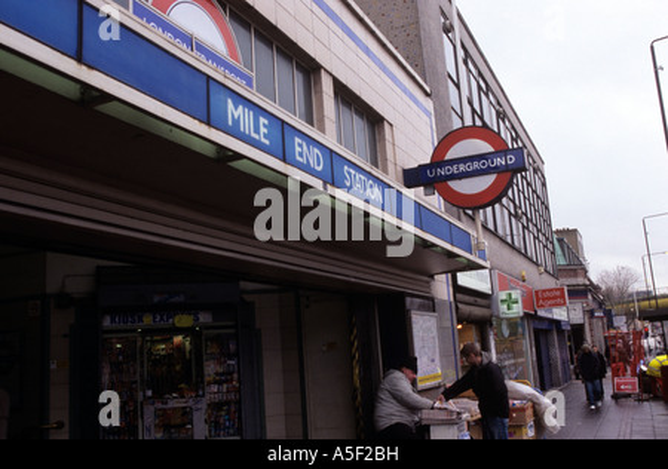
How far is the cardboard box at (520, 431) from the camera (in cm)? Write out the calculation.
Edge pixels: (508, 429), (535, 429)
True size ≈ 36.8 cm
Size in pixels = 535 − 508 = 27 px
Focal length ≈ 600 px
Distance from the camera = focal length × true size / size in pixels = 600 × 36.8 / 27 = 817.8 cm
